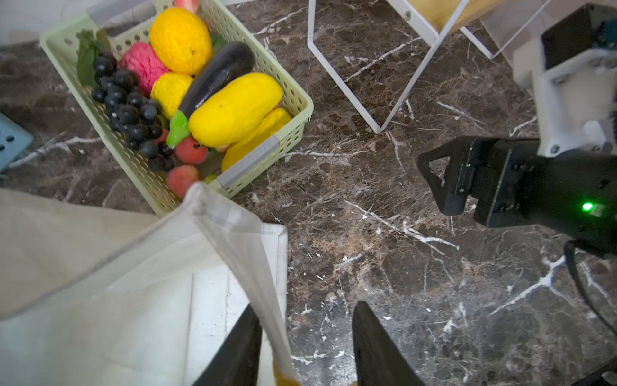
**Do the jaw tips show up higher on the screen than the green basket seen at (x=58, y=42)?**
No.

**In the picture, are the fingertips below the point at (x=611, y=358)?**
No.

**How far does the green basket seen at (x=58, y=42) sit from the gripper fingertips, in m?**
The green basket seen at (x=58, y=42) is 0.434 meters away.

